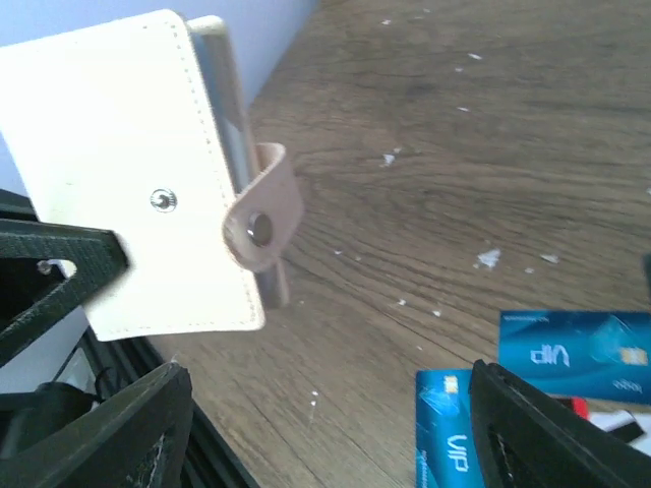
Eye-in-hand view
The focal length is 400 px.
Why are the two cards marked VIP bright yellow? The cards marked VIP are actually blue, not yellow.
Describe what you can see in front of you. A brown wood-grain surface is scattered with small white flecks, and two blue VIP cards lie at the lower right near your black gripper fingers. At the left, a cream wallet-like holder with a snap strap is next to a black gripper-like part, with a pale bluish surface behind it.
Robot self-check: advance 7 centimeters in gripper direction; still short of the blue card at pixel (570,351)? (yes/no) Yes.
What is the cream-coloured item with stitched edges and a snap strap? A wallet or card holder
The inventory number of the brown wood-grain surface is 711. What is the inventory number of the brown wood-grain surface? Its inventory number is 711.
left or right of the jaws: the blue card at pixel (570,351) Right.
